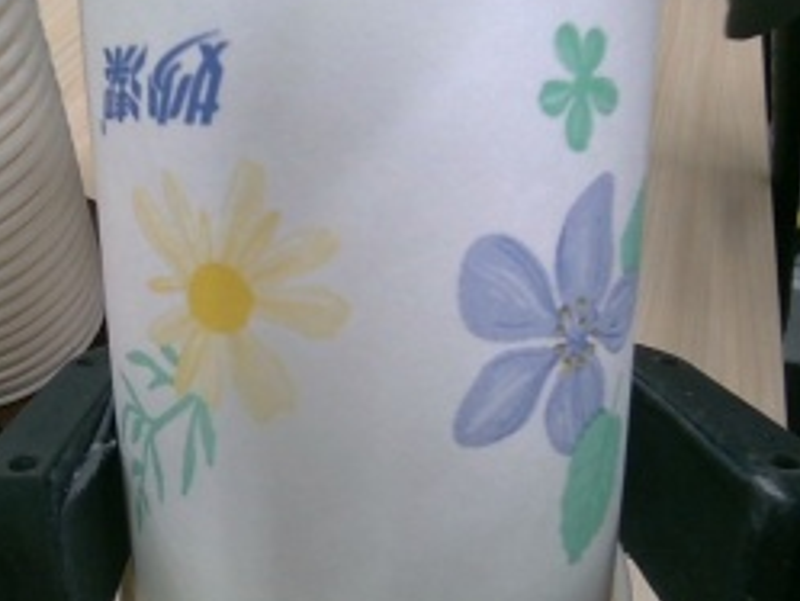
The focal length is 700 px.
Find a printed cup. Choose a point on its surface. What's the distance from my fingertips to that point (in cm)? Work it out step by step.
Where the fingertips would meet: at (362, 387), depth ≈ 11.4 cm
Printed cup: at (371, 114), depth ≈ 4.7 cm
Ahead = object depth - fingertip depth = 4.7 - 11.4 = -6.7 cm
Right of the fingertips ≈ -0.5 cm
Down from the fingertips ≈ -2.3 cm
Total distance = √(ahead² + right² + down²) = √((-6.7)² + (-0.5)² + (-2.3)²) = 7.1 cm
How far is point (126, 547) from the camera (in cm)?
7.2
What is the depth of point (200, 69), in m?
0.049
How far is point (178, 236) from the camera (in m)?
0.053
